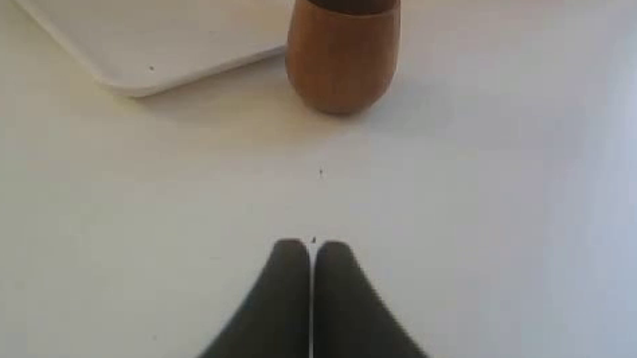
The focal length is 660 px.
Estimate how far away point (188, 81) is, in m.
0.450
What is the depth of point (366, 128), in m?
0.437
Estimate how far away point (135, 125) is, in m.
0.415
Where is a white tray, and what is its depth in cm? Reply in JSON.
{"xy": [149, 12], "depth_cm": 54.1}
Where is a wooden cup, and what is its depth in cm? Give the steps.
Position in the image: (343, 32)
Edge pixels: (289, 36), (397, 52)
Size in pixels = sqrt((397 - 289)**2 + (52 - 36)**2) = 109 px
Real size ~ 7.0 cm
Depth = focal length * real size / size in pixels = 660 * 7.0 / 109 = 42.4 cm
